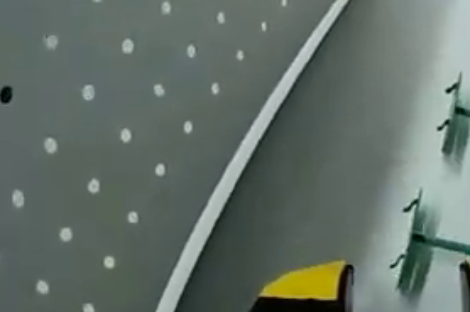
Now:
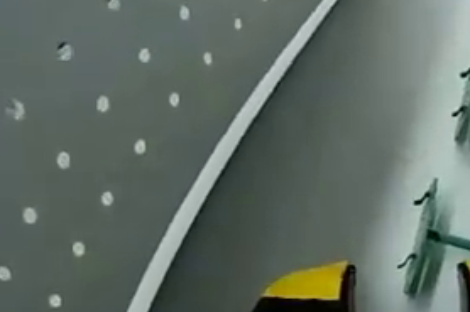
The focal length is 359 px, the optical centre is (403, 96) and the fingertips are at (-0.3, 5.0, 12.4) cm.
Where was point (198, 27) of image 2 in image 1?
[204, 61]
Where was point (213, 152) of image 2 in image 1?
[225, 173]
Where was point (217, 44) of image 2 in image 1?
[222, 75]
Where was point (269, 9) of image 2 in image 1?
[268, 39]
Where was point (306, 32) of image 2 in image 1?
[303, 58]
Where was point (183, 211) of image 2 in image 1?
[200, 227]
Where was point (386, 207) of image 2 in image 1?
[382, 212]
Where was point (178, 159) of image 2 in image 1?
[194, 180]
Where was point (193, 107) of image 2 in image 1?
[205, 132]
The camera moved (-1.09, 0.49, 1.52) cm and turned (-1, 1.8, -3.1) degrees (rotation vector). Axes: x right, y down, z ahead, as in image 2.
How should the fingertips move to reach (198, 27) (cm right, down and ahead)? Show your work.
Same point in image 1: (204, 61)
Lens distortion: too large to triangulate
Depth by eye: about 13.6 cm
Right of the camera: about -8.9 cm
Down from the camera: about -3.0 cm
Offset = (right, down, depth) - fingertips = (-8.9, -3.0, 13.6) - (-0.3, 5.0, 12.4) = (-8.6, -8.0, 1.2) cm
Is that point where the fingertips would close? no
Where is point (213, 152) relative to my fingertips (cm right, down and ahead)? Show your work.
Same point in image 1: (225, 173)
Lens distortion: too large to triangulate
Depth by eye: about 16.0 cm
Right of the camera: about -9.5 cm
Down from the camera: about 2.8 cm
Offset = (right, down, depth) - fingertips = (-9.5, 2.8, 16.0) - (-0.3, 5.0, 12.4) = (-9.2, -2.2, 3.6) cm
Is that point where the fingertips would close? no
